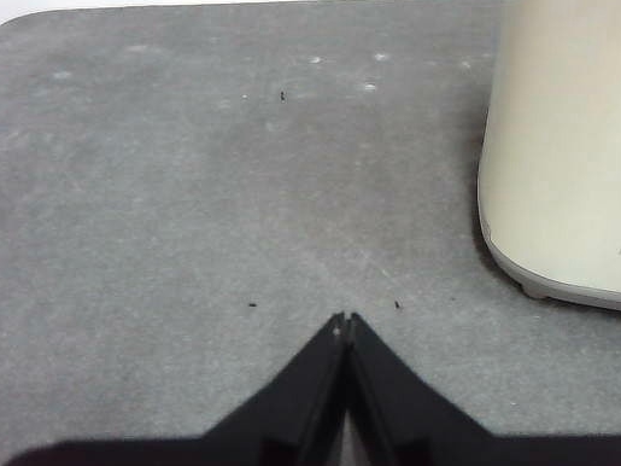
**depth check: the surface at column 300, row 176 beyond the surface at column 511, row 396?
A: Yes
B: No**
A

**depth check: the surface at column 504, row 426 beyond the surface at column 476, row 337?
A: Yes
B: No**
B

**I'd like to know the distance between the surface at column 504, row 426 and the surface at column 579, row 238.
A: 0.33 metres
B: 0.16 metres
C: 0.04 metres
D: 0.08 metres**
D

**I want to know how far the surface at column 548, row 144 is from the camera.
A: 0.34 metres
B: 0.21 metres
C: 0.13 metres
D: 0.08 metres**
B

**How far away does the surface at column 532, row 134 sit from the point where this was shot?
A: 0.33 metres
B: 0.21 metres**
B

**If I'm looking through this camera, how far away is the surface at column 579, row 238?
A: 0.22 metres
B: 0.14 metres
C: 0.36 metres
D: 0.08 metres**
A

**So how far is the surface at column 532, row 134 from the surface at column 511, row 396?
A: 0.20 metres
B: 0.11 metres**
B

